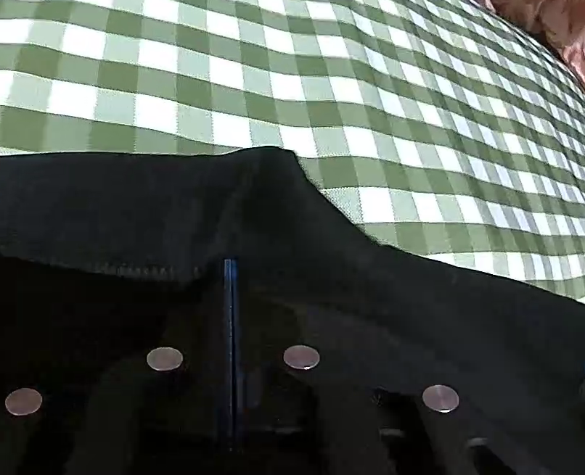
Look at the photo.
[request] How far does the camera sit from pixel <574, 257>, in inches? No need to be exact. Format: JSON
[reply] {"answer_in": 10}
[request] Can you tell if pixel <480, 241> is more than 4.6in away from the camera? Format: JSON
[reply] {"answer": true}
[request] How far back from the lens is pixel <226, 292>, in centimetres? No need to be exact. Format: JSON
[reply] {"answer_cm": 10}
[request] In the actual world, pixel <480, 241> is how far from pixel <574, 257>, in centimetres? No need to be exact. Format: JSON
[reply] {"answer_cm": 12}
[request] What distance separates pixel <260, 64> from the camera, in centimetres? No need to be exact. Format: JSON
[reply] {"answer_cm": 18}
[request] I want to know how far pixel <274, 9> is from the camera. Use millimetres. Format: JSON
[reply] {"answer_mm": 198}
